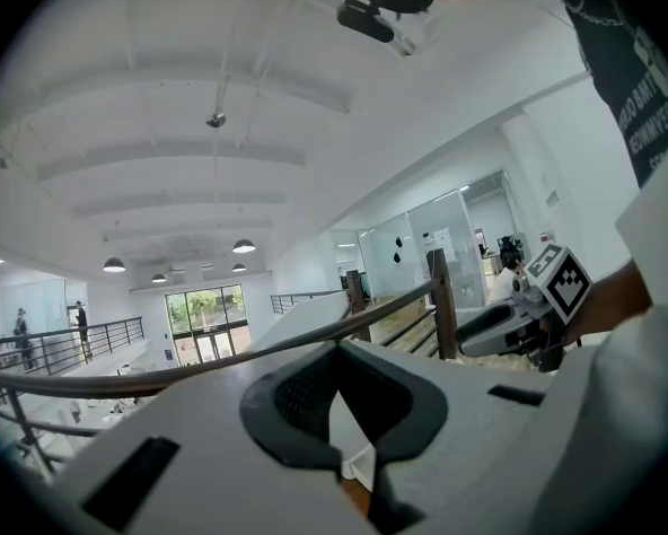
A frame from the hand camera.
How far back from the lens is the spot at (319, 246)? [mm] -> 3790 mm
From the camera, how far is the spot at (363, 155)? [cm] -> 203.9 cm
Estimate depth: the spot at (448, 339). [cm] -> 152.1 cm
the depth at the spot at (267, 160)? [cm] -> 288.6 cm
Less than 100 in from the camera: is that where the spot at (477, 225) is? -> No
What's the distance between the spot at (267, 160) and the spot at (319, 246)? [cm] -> 211.3 cm
